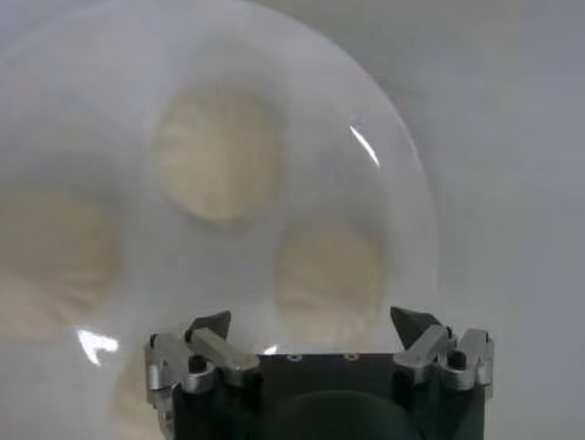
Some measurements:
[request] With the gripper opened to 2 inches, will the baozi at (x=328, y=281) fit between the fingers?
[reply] no
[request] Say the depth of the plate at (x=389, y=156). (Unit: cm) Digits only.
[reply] 27.6
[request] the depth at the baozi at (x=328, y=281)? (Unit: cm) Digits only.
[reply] 27.3
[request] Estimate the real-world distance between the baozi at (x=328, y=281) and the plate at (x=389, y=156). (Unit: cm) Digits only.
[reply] 9.8
